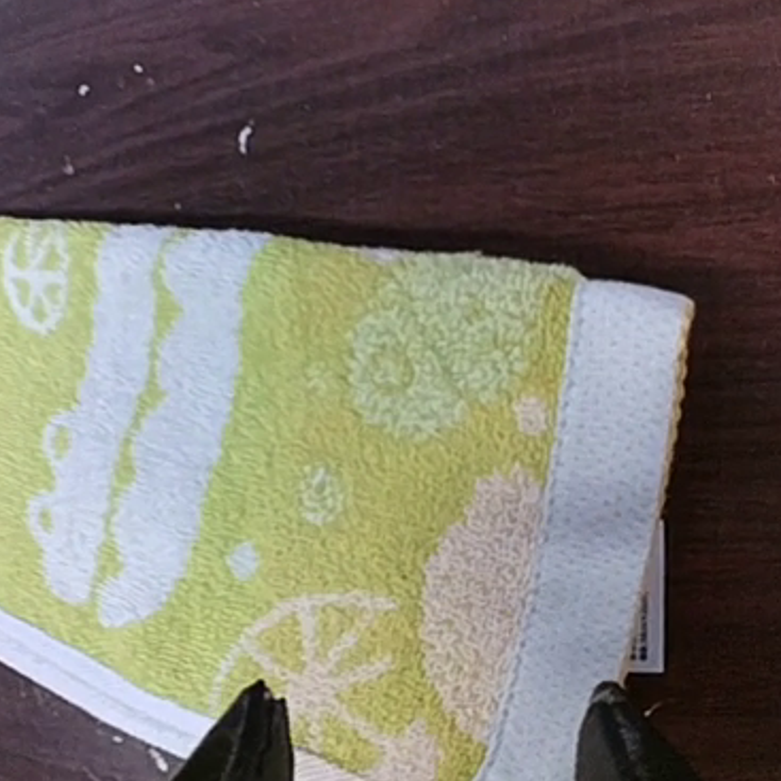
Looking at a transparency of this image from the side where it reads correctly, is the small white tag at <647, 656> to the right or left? right
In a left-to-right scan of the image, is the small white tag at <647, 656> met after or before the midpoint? after
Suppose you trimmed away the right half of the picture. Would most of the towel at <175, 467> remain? yes
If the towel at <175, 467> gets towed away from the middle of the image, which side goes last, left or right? right
